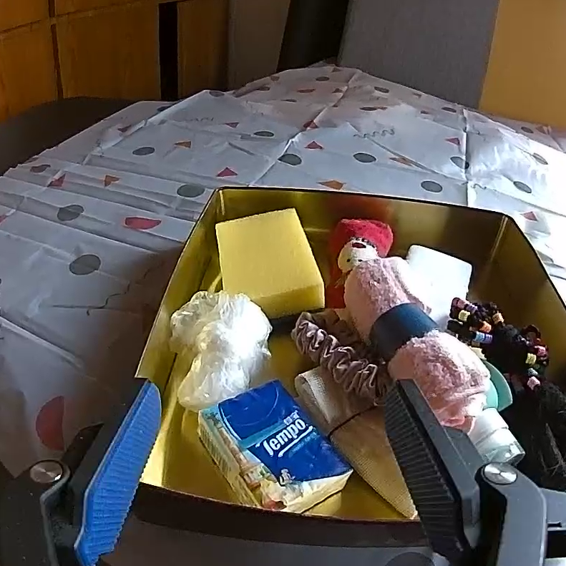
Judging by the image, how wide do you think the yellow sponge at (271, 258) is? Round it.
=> 7 cm
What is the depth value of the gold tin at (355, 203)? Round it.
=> 38 cm
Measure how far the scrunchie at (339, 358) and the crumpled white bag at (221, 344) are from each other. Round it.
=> 7 cm
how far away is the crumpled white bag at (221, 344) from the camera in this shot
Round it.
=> 25 cm
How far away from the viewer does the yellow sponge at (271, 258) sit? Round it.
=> 32 cm
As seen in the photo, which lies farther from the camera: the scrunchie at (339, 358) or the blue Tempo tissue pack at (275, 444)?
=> The scrunchie
